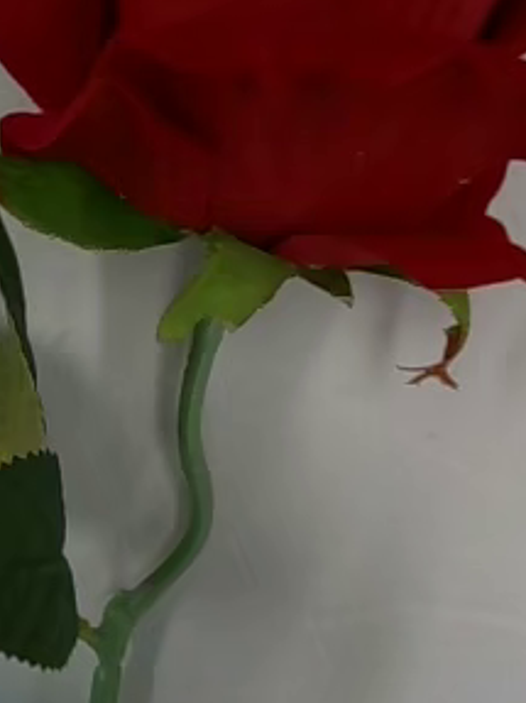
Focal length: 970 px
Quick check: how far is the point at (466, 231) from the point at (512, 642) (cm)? Around 9 cm.
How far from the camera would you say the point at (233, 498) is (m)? 0.18 m, roughly.
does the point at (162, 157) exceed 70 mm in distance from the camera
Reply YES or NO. YES
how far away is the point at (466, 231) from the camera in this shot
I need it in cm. Its depth is about 13 cm.
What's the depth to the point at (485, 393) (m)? Close to 0.18 m.
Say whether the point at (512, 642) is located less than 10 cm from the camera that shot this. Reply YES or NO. NO
